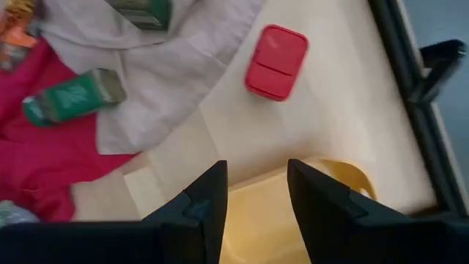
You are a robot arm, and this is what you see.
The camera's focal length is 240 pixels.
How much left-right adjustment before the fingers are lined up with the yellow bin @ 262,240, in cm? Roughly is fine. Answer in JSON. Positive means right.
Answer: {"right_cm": 3}
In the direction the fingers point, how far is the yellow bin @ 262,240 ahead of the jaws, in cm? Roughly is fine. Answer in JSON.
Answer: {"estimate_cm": 17}
